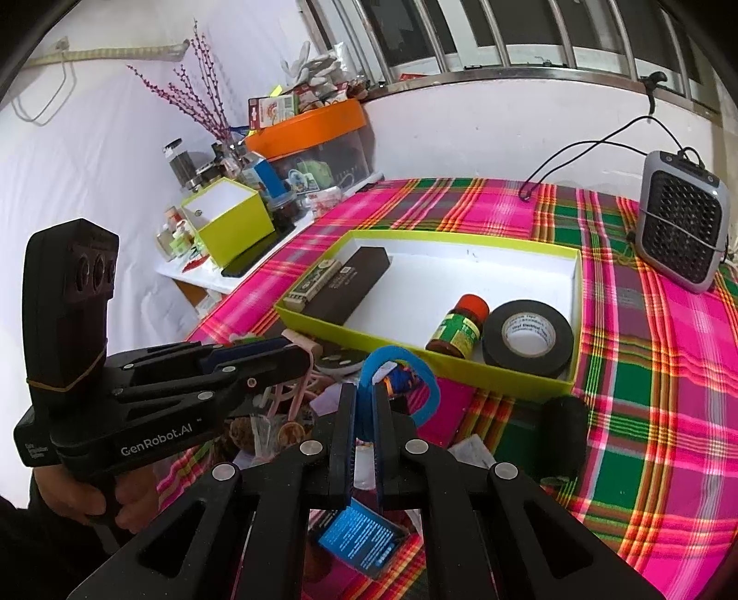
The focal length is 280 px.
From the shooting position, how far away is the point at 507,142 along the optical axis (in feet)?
1.530

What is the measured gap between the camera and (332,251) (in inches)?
13.65

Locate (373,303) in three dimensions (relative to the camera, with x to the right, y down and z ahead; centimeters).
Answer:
(0.7, -1.3, 29.1)

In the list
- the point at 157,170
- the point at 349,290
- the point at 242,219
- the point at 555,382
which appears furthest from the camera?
the point at 157,170

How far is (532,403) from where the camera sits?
16.7cm

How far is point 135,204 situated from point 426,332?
108.0cm

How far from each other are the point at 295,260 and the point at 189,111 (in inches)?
30.80

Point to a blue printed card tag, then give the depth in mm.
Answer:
(358, 540), 126 mm

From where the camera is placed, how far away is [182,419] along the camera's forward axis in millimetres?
87

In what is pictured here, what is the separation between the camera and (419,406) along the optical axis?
0.197m

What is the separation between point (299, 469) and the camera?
0.225ft

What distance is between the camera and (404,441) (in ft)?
0.274

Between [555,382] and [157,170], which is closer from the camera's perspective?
[555,382]

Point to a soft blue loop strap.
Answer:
[427,390]

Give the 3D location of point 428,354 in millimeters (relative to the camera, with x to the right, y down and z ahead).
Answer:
(41, 26, 189)

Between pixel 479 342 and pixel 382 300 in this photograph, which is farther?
pixel 382 300

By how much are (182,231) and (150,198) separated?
8.06 inches

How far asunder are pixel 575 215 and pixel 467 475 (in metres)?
0.402

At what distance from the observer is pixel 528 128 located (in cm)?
41.5
